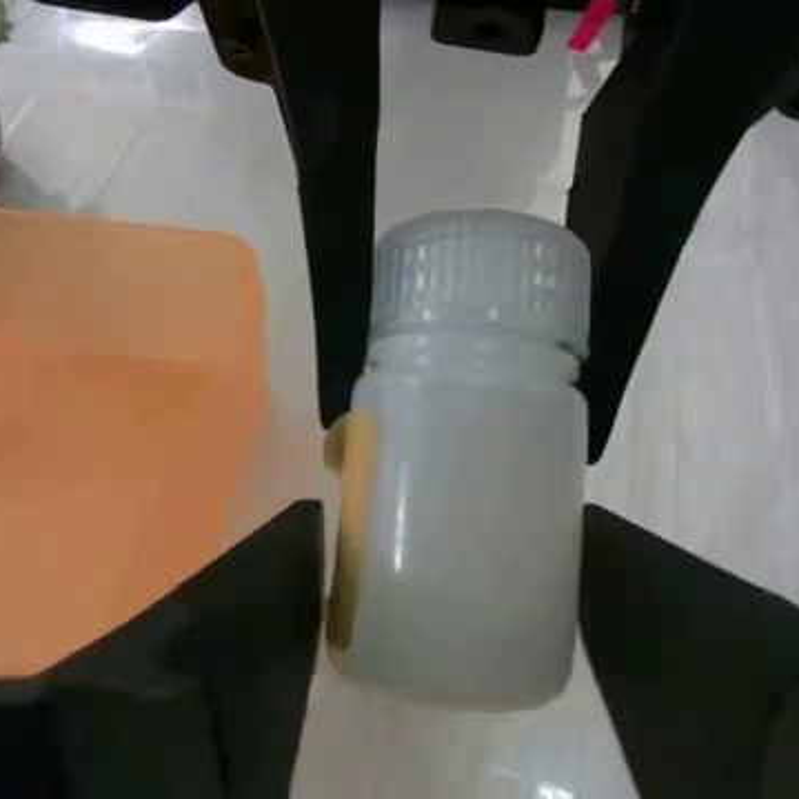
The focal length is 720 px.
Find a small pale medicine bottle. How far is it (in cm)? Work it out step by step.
Pixel: (456, 489)
Endpoints: (443, 700), (469, 212)
Size in the image = sqrt((469 - 443)^2 + (700 - 212)^2) = 489 px
Real size: about 6.3 cm
Distance from the camera = focal length * real size / size in the image = 720 * 6.3 / 489 = 9.3 cm
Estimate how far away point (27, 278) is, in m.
0.28
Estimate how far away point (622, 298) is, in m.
0.11
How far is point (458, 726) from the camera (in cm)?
21.6
